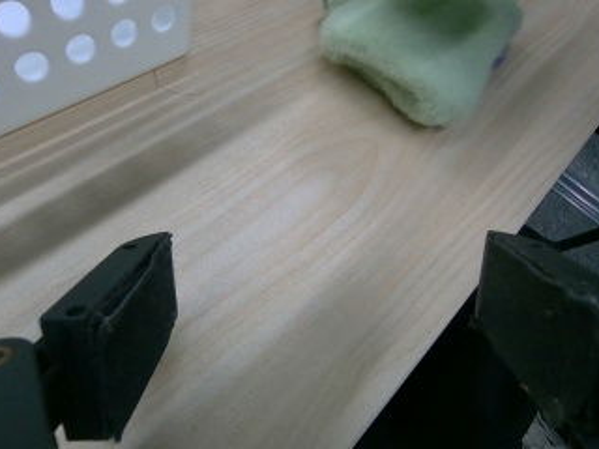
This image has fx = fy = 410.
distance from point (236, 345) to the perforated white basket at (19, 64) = 3.9 inches.
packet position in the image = Not found.
